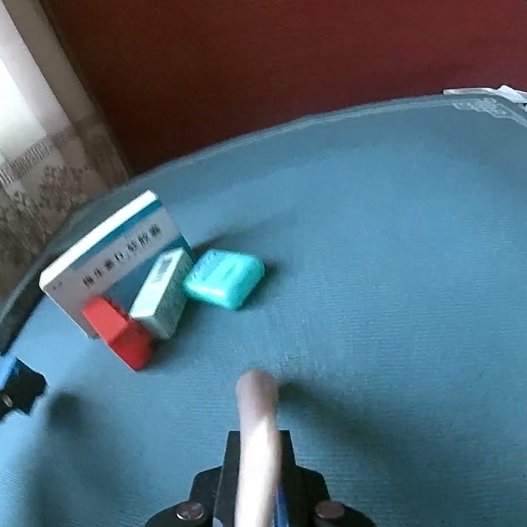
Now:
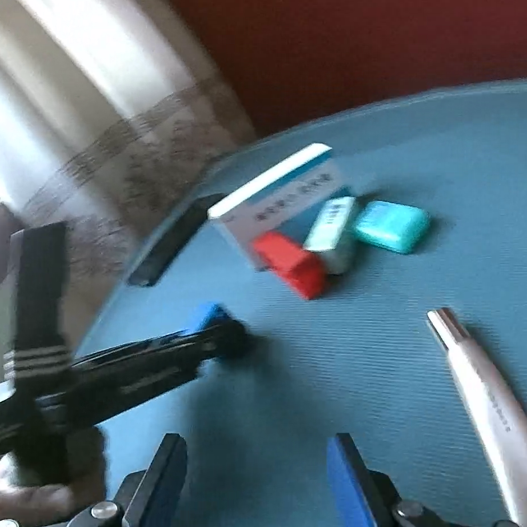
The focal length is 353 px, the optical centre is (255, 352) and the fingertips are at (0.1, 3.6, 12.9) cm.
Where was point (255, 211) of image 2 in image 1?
[82, 275]
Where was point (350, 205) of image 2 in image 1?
[179, 259]
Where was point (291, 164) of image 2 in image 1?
[116, 220]
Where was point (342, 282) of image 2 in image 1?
[168, 347]
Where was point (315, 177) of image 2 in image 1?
[145, 230]
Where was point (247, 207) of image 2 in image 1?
[73, 272]
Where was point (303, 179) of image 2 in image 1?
[131, 235]
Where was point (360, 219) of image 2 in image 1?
[191, 274]
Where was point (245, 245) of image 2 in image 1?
[74, 313]
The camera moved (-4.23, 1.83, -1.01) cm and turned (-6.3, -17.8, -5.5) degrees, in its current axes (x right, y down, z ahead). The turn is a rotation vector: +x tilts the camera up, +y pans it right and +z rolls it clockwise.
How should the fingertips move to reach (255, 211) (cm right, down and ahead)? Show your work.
Same point in image 1: (82, 275)
Lens distortion: too large to triangulate
Depth ≈ 24.6 cm
Right of the camera ≈ 0.0 cm
Down from the camera ≈ -10.5 cm
From the fingertips = (right, down, depth) - fingertips = (0.0, -10.5, 24.6) - (0.1, 3.6, 12.9) = (-0.1, -14.1, 11.7) cm
Between the fingers? no
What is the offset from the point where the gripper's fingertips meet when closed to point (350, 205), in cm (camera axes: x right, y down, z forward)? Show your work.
Same point in image 1: (179, 259)
Lens distortion: too large to triangulate
Depth ≈ 23.8 cm
Right of the camera ≈ 7.0 cm
Down from the camera ≈ -10.9 cm
From the fingertips = (right, down, depth) - fingertips = (7.0, -10.9, 23.8) - (0.1, 3.6, 12.9) = (6.9, -14.5, 10.9) cm
Between the fingers? no
